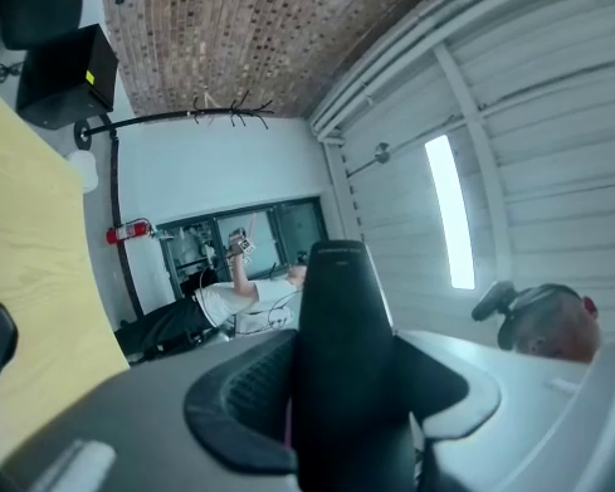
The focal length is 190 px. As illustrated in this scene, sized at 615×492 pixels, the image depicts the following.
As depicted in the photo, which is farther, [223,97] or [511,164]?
[223,97]

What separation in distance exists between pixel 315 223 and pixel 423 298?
1.852m

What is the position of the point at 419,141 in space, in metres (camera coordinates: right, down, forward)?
(1.060, -1.036, 1.500)

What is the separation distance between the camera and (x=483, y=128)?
2.841 ft

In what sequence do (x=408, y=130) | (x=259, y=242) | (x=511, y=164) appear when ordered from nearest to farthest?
(x=511, y=164), (x=408, y=130), (x=259, y=242)

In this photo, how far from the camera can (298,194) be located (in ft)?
8.107

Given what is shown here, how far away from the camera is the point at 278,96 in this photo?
1.897 metres

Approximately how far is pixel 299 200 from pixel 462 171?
6.953 ft

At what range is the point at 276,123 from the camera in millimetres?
2344

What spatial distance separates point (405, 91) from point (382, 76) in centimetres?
39.8

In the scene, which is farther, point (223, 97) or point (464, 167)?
point (223, 97)

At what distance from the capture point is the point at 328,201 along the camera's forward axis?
265.9 cm

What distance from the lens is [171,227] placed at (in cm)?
206.2

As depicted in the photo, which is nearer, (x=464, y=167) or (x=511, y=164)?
(x=511, y=164)

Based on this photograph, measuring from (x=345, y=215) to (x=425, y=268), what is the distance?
50.78 inches

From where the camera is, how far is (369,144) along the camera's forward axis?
2.095 metres

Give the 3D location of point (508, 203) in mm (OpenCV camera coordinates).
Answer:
(1523, -332, 944)

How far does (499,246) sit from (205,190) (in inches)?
111.11

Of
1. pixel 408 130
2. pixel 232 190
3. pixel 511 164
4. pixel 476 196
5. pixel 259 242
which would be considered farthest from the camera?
pixel 259 242

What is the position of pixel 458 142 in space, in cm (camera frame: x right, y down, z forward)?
(125.3, -89.8, 117.5)

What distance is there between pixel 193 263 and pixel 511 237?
3.212m

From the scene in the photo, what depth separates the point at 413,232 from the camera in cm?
185.4

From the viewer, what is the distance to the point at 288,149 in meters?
2.414
